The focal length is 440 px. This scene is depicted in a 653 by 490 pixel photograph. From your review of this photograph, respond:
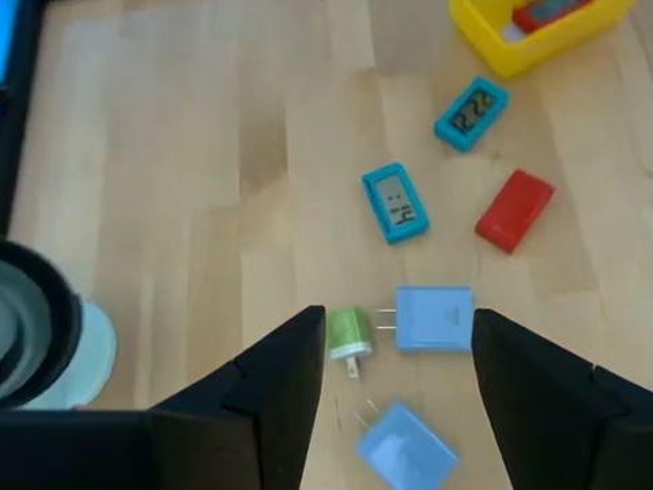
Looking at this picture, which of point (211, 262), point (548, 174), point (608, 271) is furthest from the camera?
point (211, 262)

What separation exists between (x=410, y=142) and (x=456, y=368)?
0.198m

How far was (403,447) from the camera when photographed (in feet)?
0.941

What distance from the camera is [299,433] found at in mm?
83

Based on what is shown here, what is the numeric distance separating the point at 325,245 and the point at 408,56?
20.5 centimetres

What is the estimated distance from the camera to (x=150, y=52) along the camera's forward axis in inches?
19.57

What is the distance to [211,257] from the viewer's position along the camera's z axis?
39.6cm

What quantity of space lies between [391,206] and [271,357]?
0.298 m

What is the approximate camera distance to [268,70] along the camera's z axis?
0.454 m

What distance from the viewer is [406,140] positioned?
392 millimetres

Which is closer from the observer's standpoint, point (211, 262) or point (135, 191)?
point (211, 262)

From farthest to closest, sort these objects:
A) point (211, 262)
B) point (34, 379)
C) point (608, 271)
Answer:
point (211, 262), point (608, 271), point (34, 379)

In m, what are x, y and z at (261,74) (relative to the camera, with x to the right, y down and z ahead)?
(-0.065, -0.173, 0.454)

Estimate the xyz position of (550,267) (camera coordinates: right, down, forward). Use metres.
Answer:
(0.174, 0.017, 0.329)

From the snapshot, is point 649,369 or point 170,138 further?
point 170,138

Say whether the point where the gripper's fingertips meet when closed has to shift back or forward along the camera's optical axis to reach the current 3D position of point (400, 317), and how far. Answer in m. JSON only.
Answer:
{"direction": "forward", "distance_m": 0.208}

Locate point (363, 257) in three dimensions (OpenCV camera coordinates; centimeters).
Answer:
(3.2, 1.1, 36.5)

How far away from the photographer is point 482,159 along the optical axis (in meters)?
0.370

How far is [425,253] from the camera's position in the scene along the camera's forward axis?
1.164 feet

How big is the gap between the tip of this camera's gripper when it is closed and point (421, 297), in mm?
217

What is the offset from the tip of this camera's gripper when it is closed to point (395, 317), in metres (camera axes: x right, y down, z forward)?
(0.037, 0.037, 0.234)

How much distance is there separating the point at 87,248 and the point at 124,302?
2.83 inches

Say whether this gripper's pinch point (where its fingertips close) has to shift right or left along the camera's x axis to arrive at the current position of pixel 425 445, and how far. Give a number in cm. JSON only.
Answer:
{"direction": "right", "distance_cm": 4.8}

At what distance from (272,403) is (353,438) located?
28.3 centimetres

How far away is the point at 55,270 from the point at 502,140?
13.85 inches

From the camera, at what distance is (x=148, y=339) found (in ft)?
1.255
